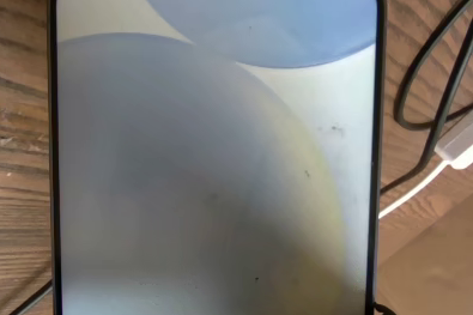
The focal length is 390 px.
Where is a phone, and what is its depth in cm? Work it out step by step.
Location: (214, 79)
Edges: (52, 203), (376, 203)
Size in the image = 376 − 52 = 324 px
Actual size ≈ 7.1 cm
Depth = focal length × actual size ÷ size in the image = 390 × 7.1 ÷ 324 = 8.5 cm
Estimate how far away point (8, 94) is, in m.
0.11
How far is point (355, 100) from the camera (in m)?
0.08
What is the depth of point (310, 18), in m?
0.08
